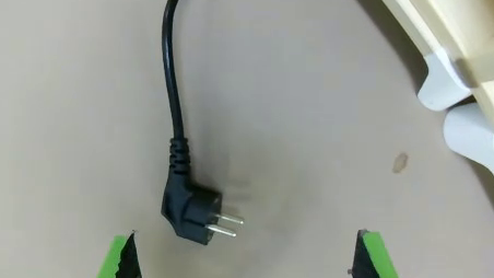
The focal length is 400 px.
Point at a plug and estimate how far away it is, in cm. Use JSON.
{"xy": [190, 207], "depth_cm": 23.9}
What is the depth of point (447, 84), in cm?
23.3
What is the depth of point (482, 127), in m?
0.230
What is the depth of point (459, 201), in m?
0.276
